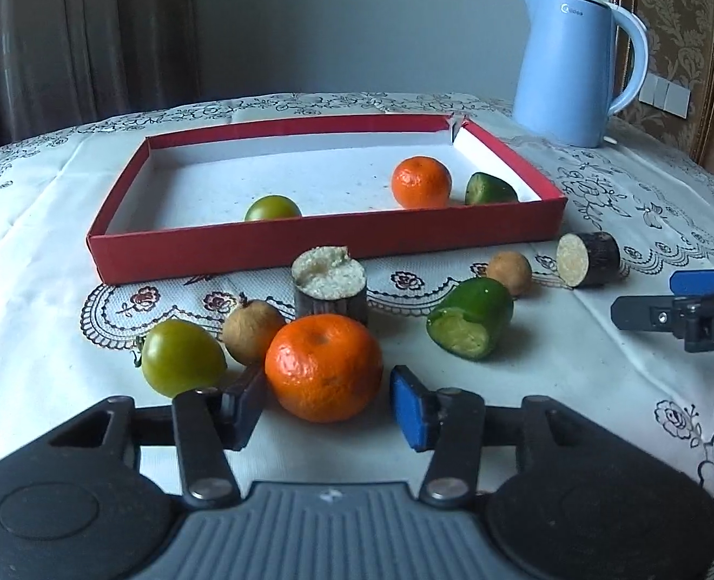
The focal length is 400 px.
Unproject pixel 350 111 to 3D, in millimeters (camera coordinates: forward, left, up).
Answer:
(514, 7, 244)

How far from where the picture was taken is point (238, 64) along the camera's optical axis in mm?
1092

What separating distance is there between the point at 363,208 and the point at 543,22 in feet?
1.46

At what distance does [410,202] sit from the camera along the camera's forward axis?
0.28 metres

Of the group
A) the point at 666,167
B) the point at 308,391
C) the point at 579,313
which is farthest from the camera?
the point at 666,167

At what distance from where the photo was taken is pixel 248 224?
0.667 ft

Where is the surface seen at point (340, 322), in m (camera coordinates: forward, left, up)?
(0.154, 0.006, -0.013)

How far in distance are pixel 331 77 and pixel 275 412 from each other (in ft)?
3.82

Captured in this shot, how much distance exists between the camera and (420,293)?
8.82 inches

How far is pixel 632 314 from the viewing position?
182 mm

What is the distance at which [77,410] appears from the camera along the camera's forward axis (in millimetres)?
143

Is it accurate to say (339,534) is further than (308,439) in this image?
No

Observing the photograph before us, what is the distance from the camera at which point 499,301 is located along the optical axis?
0.18m

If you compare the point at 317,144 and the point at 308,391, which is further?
the point at 317,144

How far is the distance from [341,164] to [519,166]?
0.516 ft

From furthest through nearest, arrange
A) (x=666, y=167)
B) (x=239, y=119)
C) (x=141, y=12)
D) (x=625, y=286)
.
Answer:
1. (x=141, y=12)
2. (x=666, y=167)
3. (x=239, y=119)
4. (x=625, y=286)

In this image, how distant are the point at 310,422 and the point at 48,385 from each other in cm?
12.9

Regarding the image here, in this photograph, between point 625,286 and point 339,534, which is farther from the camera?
point 625,286

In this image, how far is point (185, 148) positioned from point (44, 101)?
0.57 metres

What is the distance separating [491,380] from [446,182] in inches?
6.04

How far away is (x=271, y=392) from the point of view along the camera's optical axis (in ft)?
0.53

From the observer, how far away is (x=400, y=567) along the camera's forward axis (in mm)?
46

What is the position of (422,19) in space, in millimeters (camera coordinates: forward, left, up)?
(945, -199, 758)
